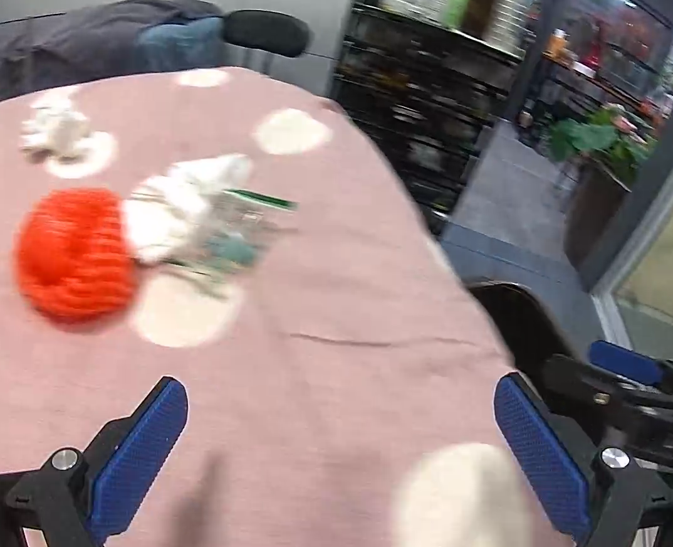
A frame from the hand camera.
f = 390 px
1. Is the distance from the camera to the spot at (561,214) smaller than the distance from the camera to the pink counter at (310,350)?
No.
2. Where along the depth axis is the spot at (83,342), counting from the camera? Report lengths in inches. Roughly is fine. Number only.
6
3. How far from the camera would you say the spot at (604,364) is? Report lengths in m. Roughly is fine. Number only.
0.21
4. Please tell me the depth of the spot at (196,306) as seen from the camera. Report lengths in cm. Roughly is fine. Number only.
21
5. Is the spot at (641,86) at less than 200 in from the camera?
Yes.
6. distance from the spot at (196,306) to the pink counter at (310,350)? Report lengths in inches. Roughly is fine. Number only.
3
